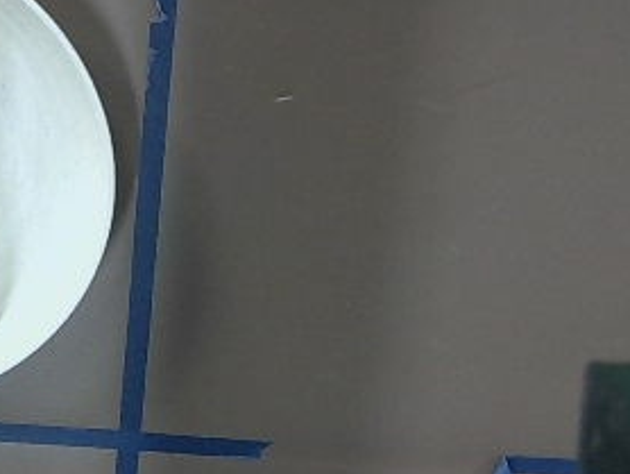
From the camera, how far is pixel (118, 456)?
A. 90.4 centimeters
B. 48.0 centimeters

B

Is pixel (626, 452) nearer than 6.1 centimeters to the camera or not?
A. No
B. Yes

A

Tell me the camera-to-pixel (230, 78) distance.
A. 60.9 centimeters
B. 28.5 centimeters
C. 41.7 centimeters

C

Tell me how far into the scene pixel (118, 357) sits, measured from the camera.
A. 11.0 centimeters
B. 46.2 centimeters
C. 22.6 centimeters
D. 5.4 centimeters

B

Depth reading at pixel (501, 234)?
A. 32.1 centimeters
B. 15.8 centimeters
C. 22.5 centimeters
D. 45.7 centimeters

D

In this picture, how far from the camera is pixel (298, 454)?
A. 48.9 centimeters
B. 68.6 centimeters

A

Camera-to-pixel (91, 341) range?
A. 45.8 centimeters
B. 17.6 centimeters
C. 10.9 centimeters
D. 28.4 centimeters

A

